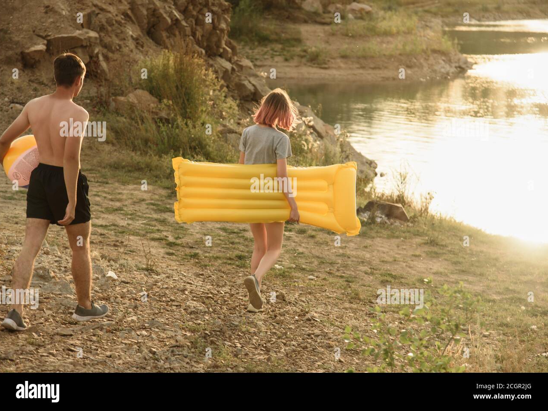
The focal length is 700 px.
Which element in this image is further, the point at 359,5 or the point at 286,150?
the point at 359,5

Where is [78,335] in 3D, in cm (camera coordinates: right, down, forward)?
(-135, 90, 480)

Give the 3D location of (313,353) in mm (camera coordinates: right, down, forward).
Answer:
(298, 1107, 5215)

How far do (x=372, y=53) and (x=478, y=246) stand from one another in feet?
88.9

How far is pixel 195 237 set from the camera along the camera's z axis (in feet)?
27.2

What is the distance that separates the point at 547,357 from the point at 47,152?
427cm

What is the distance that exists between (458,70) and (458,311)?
31428mm

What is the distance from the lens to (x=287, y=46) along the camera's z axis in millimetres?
35969

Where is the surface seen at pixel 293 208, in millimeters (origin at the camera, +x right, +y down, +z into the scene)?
(153, 28, 5578)

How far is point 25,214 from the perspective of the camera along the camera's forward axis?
8154 millimetres

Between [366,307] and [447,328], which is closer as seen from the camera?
[447,328]

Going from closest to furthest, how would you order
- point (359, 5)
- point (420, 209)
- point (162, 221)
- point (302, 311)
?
1. point (302, 311)
2. point (162, 221)
3. point (420, 209)
4. point (359, 5)

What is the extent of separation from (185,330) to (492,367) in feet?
7.71

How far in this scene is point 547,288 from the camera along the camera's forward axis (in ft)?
26.0

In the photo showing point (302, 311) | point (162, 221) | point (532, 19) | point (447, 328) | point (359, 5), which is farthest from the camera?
point (532, 19)

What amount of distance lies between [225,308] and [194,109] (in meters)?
7.48

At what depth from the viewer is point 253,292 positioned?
559 cm

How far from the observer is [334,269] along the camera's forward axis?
780 cm

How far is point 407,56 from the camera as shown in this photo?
118 feet

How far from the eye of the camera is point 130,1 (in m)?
16.0

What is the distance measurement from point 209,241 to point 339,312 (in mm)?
2338

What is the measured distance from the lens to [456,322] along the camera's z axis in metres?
4.74

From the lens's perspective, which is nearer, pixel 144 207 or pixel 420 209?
pixel 144 207
